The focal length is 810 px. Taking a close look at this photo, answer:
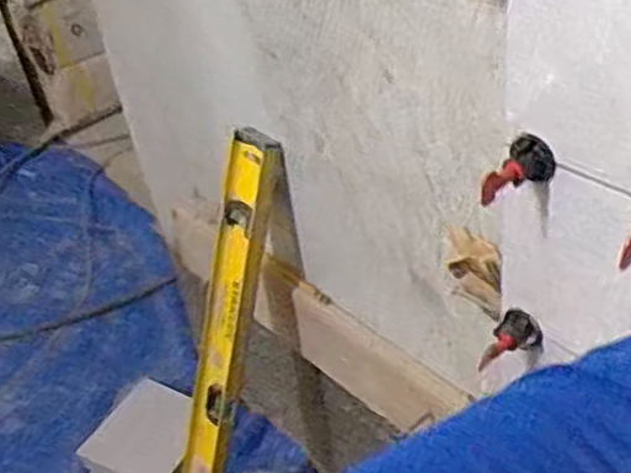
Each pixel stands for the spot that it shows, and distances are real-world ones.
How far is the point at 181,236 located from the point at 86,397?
464mm

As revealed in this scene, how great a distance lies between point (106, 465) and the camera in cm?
119.3

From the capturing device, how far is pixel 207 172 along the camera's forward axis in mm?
972

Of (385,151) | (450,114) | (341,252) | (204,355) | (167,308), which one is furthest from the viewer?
(167,308)

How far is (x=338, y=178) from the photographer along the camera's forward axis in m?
0.731

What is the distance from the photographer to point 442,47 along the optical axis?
54.2 cm

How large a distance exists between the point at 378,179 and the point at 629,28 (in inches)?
12.51

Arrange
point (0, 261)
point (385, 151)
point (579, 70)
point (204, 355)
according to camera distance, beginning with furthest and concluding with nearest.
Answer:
point (0, 261), point (204, 355), point (385, 151), point (579, 70)

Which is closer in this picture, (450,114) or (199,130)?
(450,114)

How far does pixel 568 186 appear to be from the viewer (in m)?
0.489

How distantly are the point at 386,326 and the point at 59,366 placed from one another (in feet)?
2.637

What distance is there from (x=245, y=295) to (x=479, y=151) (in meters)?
0.361

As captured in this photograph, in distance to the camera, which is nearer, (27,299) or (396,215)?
(396,215)

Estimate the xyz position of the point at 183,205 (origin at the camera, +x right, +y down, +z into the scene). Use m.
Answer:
(-0.166, -0.039, 1.024)

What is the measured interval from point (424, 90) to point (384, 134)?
0.075 meters

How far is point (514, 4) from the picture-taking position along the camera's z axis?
445 millimetres

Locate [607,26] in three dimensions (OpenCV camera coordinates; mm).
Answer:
(149, -108, 405)

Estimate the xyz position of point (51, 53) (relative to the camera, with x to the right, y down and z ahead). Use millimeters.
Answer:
(-601, -417, 1833)

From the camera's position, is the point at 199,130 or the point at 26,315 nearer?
the point at 199,130

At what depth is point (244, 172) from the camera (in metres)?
0.791

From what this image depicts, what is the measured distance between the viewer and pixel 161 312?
1441 mm

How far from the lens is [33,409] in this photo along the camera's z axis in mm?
1355

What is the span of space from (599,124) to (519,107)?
0.053m
